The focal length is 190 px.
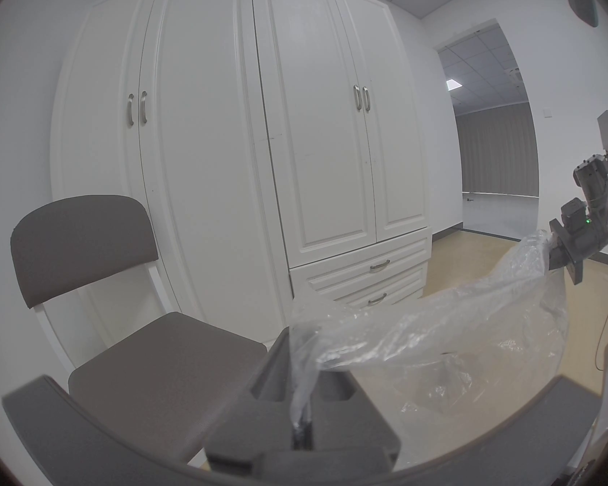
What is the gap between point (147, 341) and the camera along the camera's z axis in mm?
329

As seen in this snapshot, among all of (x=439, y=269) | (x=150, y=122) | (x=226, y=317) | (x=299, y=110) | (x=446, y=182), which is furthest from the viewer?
(x=446, y=182)

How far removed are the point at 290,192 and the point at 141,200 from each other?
46.6 centimetres

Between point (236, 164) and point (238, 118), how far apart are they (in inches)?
5.79

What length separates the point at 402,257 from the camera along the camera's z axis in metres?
0.840

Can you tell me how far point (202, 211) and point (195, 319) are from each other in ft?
1.011

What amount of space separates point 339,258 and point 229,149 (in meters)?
0.536

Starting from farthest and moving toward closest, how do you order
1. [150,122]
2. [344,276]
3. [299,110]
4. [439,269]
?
[439,269] > [344,276] > [299,110] > [150,122]

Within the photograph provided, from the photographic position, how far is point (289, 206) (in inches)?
23.97

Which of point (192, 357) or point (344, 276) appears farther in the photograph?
point (344, 276)

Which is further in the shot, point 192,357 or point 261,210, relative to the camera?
point 261,210

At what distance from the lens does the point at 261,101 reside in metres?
0.493

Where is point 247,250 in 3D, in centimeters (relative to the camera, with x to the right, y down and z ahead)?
(-18.2, 2.5, 59.1)

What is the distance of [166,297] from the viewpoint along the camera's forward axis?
1.554 ft

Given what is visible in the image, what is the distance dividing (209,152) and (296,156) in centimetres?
27.5

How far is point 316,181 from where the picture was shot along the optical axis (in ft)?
2.040

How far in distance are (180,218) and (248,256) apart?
24.3 centimetres

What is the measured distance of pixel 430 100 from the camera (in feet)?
4.809

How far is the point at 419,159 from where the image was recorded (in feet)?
2.572

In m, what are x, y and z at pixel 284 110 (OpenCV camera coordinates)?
(-0.063, -0.430, 0.525)

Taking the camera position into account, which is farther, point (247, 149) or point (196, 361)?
point (247, 149)

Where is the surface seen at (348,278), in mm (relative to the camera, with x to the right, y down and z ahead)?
(177, 143, 745)

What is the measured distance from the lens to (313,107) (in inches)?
21.91
